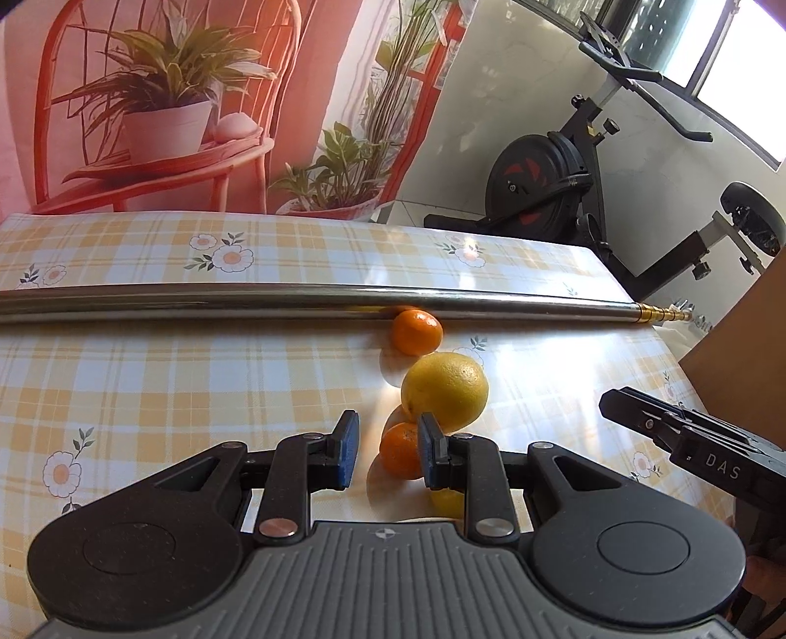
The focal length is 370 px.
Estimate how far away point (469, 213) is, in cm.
158.1
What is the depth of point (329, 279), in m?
0.330
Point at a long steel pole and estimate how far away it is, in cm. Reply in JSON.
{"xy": [246, 297], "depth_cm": 25.3}
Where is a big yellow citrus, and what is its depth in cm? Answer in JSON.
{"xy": [445, 391], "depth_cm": 22.5}
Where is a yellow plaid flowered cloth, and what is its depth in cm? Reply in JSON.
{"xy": [148, 383], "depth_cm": 21.0}
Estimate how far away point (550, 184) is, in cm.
106.3
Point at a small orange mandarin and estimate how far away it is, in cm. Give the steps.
Pixel: (416, 332)
Edges: (390, 329), (443, 337)
Size in the image = √((443 − 390)² + (337 − 329)²) = 54 px
Actual size ≈ 4.2 cm
Distance = focal length × actual size ÷ size in the image = 370 × 4.2 ÷ 54 = 28.8 cm
